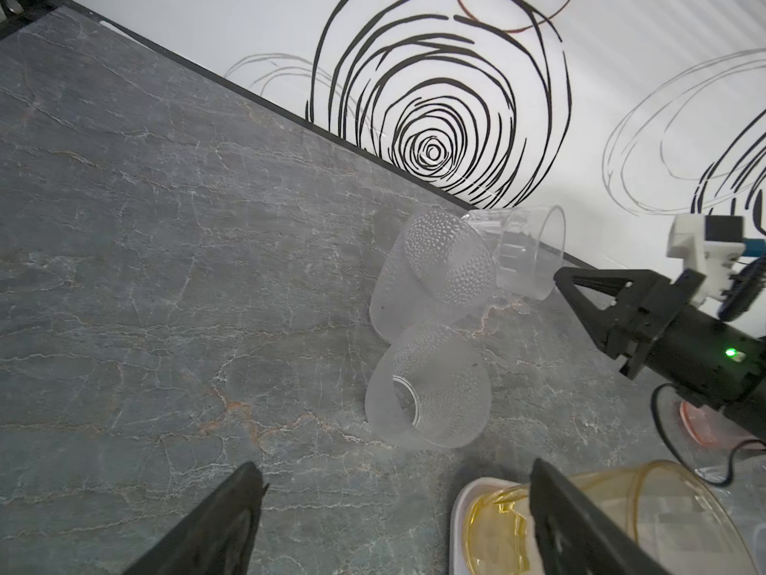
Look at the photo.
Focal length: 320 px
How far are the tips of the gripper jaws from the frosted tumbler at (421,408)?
17.8 cm
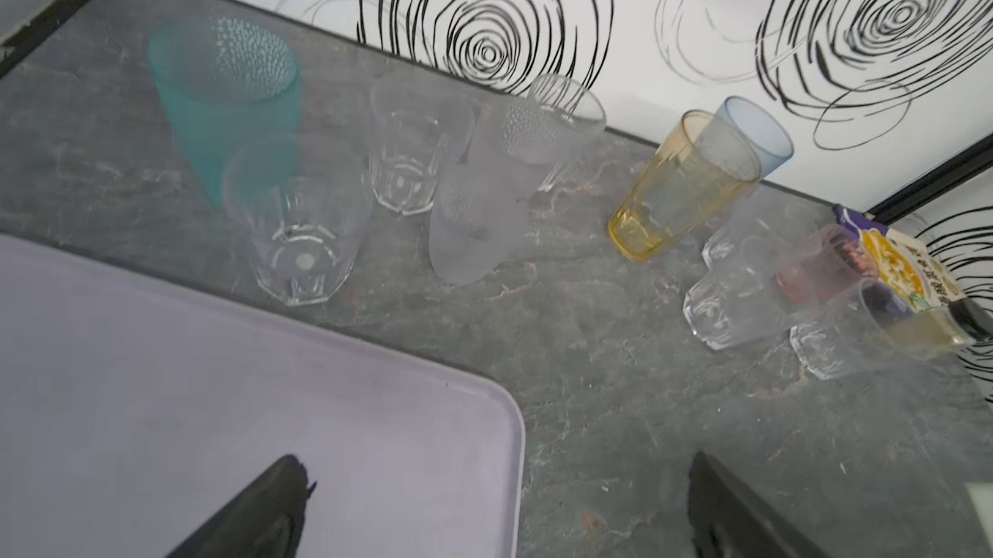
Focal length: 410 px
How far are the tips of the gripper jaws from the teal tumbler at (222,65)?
29.9 cm
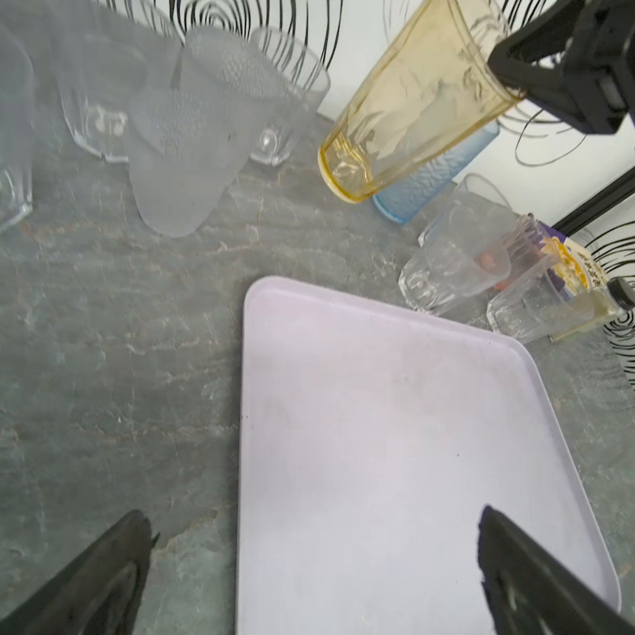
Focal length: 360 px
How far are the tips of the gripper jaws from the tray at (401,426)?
23.8 cm
